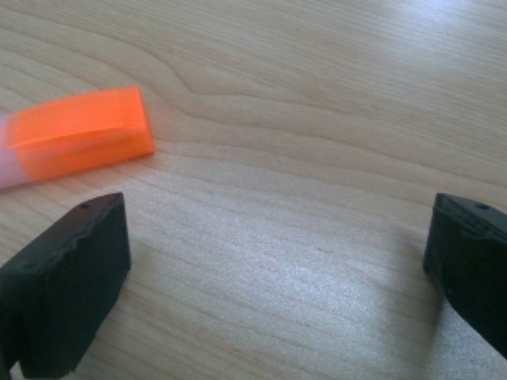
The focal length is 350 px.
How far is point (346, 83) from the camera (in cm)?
13.5
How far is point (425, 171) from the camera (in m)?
0.117
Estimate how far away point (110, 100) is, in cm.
11.3
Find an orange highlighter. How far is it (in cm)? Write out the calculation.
Position in the image: (80, 132)
Endpoints: (17, 112), (33, 179)
Size in the image = √((33 − 17)² + (179 − 112)²) = 69 px
Physical size ≈ 2.3 cm
Depth = focal length × physical size / size in the image = 350 × 2.3 / 69 = 11.7 cm
